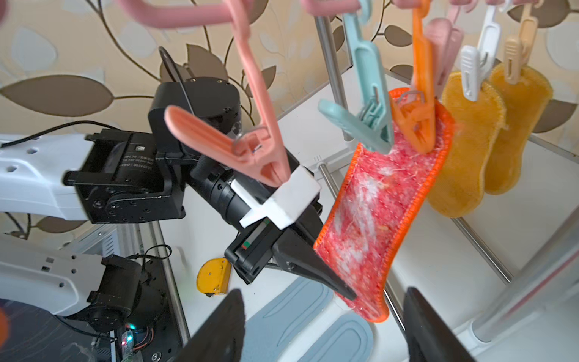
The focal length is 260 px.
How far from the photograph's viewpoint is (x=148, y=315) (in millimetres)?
511

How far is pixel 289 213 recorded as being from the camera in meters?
0.16

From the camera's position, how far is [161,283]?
22.30 inches

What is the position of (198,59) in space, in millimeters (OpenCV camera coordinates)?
(-214, -273, 622)

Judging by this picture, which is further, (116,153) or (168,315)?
(168,315)

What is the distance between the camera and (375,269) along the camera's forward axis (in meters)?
0.17

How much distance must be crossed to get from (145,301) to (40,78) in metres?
0.43

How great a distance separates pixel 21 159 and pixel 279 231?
0.23 meters

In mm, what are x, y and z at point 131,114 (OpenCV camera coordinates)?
(-360, -147, 633)

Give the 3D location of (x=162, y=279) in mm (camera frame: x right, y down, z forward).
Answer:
(-252, 183, 572)

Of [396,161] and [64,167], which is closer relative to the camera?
[396,161]

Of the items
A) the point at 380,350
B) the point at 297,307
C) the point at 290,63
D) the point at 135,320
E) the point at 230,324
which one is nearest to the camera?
the point at 230,324

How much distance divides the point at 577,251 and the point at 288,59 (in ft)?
2.38

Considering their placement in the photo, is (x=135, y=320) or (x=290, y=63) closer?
(x=135, y=320)

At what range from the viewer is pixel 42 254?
0.39m

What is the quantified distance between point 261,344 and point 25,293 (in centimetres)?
31.4

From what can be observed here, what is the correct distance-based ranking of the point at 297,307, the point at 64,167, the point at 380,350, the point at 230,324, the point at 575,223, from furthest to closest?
the point at 297,307 > the point at 380,350 > the point at 64,167 > the point at 575,223 > the point at 230,324

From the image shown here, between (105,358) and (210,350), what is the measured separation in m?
0.60

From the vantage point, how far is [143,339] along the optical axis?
50.4cm

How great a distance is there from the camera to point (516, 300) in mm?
194

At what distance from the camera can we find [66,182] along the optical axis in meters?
0.24

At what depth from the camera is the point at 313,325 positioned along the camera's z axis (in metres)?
0.42

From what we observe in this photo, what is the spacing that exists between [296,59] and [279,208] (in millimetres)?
677
